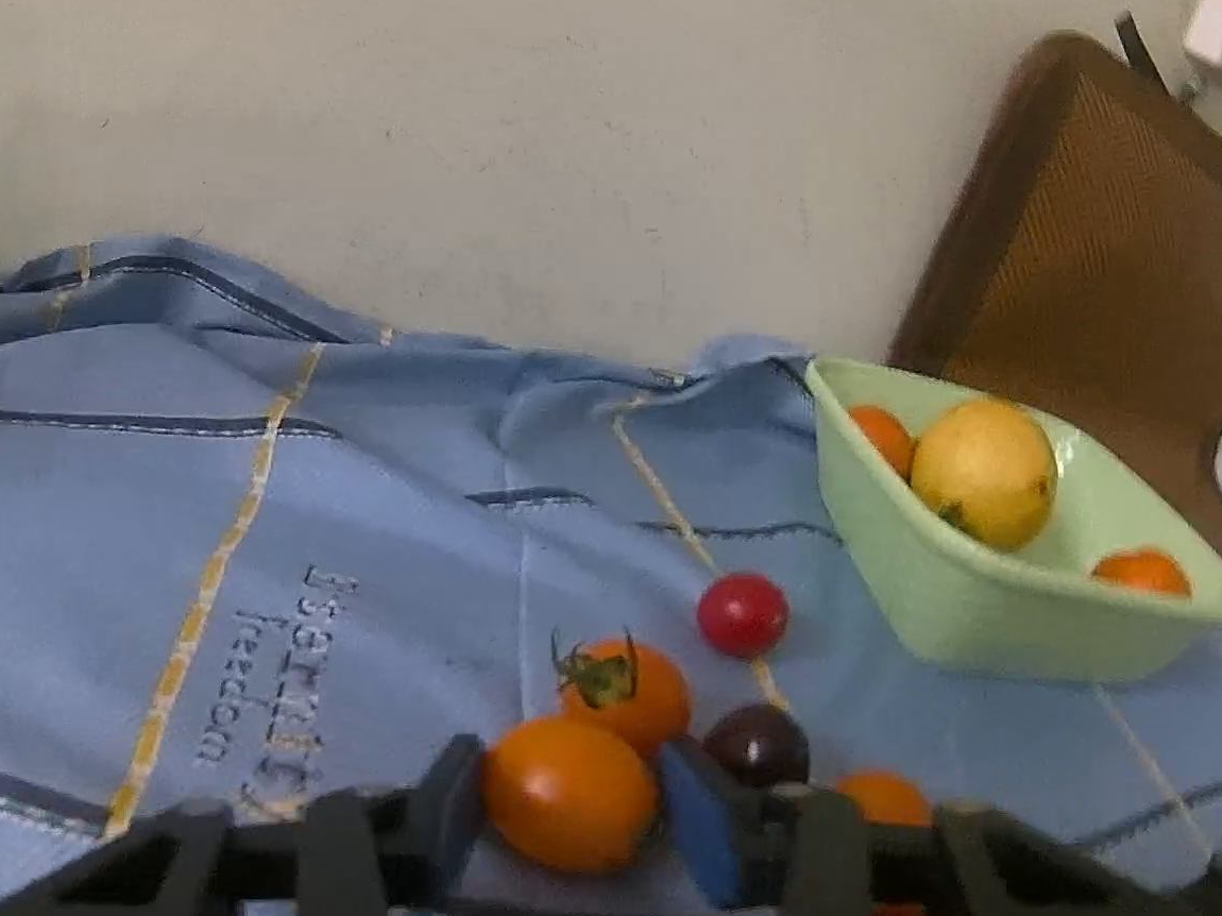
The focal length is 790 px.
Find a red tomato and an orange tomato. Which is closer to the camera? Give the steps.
Red tomato: at (744, 610), depth ≈ 21.9 cm
Orange tomato: at (566, 793), depth ≈ 13.3 cm
Compare the depths: 13.3 < 21.9
Answer: orange tomato
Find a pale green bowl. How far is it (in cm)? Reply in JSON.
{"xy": [963, 605], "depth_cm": 22.8}
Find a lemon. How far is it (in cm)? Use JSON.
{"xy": [986, 476], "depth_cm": 27.5}
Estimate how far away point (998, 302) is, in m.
0.372
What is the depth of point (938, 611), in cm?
23.6
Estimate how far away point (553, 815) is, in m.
0.133
